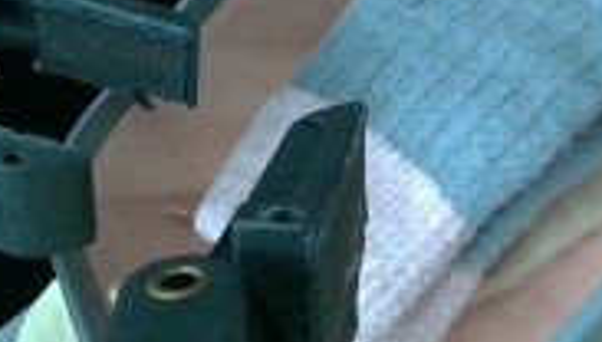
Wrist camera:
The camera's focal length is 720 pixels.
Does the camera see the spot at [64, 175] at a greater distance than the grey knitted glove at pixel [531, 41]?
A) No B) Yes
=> A
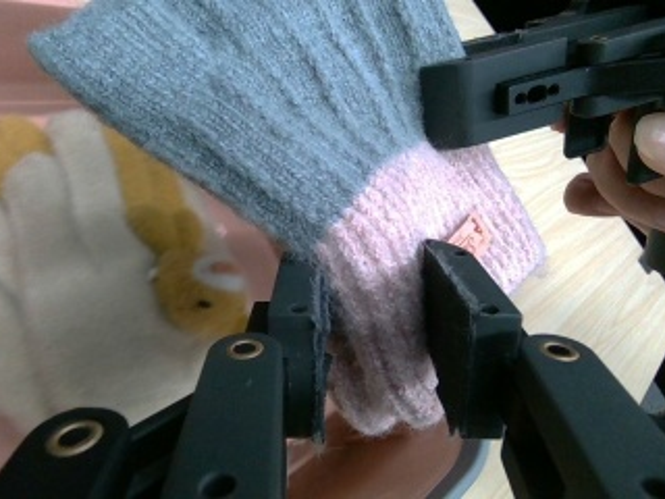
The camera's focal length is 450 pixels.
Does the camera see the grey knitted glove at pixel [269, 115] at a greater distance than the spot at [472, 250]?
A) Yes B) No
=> B
